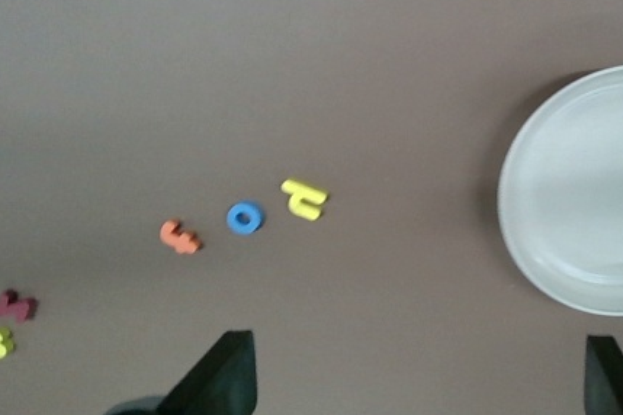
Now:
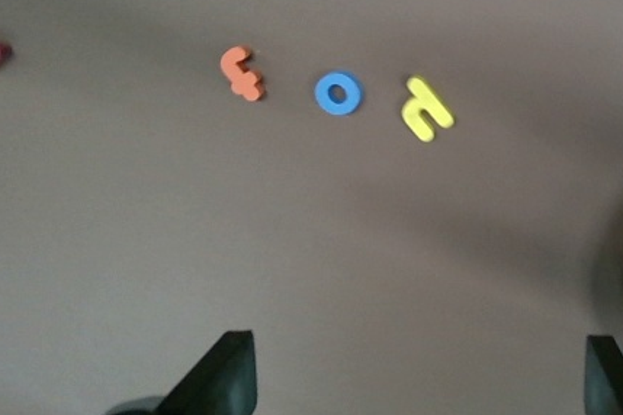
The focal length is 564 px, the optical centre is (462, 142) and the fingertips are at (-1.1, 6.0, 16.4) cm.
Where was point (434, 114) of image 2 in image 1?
[311, 198]
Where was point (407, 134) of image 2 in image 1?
[302, 220]
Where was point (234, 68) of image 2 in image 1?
[172, 237]
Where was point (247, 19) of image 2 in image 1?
[164, 201]
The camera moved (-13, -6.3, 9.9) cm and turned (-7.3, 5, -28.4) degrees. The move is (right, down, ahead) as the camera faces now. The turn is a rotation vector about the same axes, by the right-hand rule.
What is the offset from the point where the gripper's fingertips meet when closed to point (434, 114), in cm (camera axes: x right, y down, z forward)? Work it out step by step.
In image 1: (311, 198)
Lens distortion: small
With the camera's turn undone = (311, 198) rotated by (7.3, -5, 28.4) degrees = (267, 36)
Shift in x = 267 − 434 = -167 px
Pixels from centre = 267 − 462 = -195 px
Depth = (focal length × move right − pixels from centre × move ahead) ÷ shift = (564 × (-13) − (-195) × 9.9) ÷ (-167) = (-7332 − (-1930.5)) ÷ (-167) = -5401.5 ÷ (-167) = 32.3 cm
Right of the camera = (x − centre x) × depth ÷ focal length = (434 − 462) × 32.3 ÷ 564 = -1.6 cm
Down from the camera = (y − centre y) × depth ÷ focal length = (114 − 142) × 32.3 ÷ 564 = -1.6 cm
From the fingertips = (right, down, depth) − fingertips = (-1.6, -1.6, 32.3) − (-1.1, 6.0, 16.4) = (-0.5, -7.6, 15.9) cm
Is that point where the fingertips would close? no
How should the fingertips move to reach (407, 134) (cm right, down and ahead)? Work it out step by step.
In image 1: (302, 220)
Lens distortion: small
With the camera's turn undone = (302, 220) rotated by (7.3, -5, 28.4) degrees = (248, 52)
Shift in x = 248 − 407 = -159 px
Pixels from centre = 248 − 462 = -214 px
Depth = (focal length × move right − pixels from centre × move ahead) ÷ shift = (564 × (-13) − (-214) × 9.9) ÷ (-159) = (-7332 − (-2118.6)) ÷ (-159) = -5213.4 ÷ (-159) = 32.8 cm
Right of the camera = (x − centre x) × depth ÷ focal length = (407 − 462) × 32.8 ÷ 564 = -3.2 cm
Down from the camera = (y − centre y) × depth ÷ focal length = (134 − 142) × 32.8 ÷ 564 = -0.5 cm
From the fingertips = (right, down, depth) − fingertips = (-3.2, -0.5, 32.8) − (-1.1, 6.0, 16.4) = (-2.1, -6.5, 16.4) cm
Is that point where the fingertips would close? no
